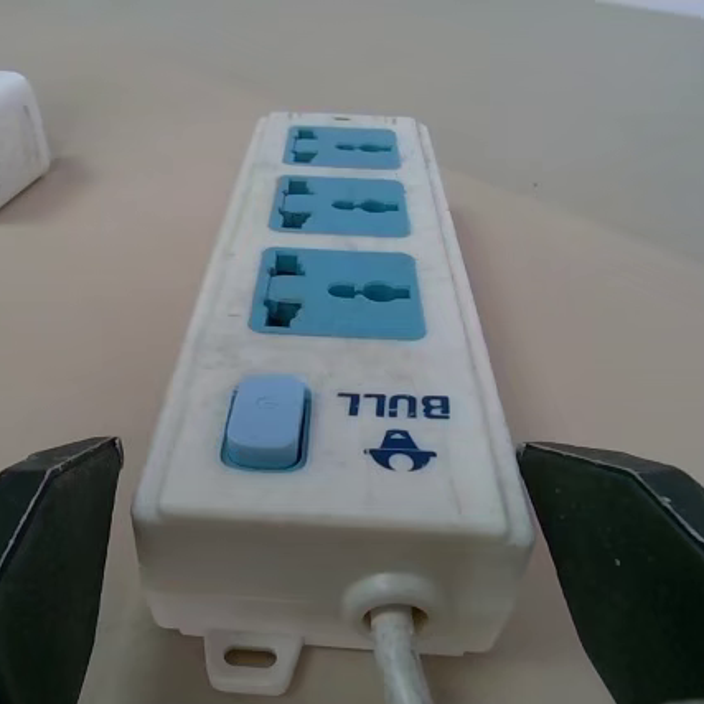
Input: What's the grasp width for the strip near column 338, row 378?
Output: 56 mm.
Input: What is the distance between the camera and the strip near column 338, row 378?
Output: 107 mm.
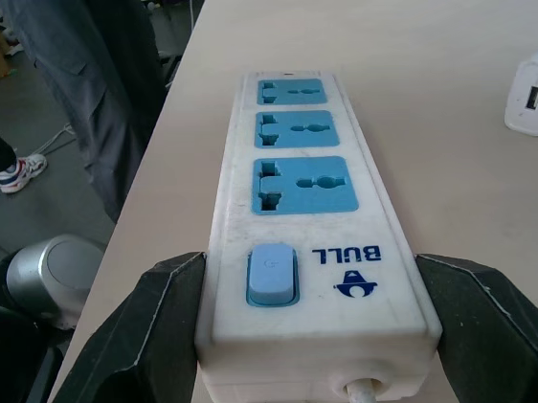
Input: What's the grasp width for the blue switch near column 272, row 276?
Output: 12 mm.
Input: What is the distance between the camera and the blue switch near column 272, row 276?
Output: 90 mm.
